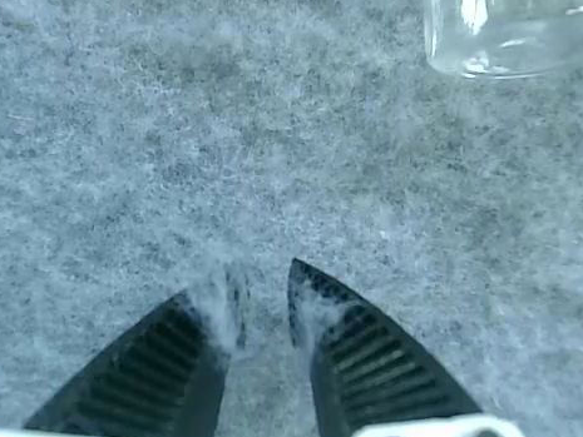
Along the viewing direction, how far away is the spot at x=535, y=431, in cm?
It's about 13.6 cm away.
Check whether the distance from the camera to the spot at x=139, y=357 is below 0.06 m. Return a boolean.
False
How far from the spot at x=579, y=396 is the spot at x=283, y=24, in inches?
Close to 4.4 in.
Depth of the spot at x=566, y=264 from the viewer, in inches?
Its depth is about 5.4 in.
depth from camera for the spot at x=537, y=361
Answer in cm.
The camera is 13.6 cm from the spot at x=537, y=361.
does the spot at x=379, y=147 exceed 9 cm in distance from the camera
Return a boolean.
True
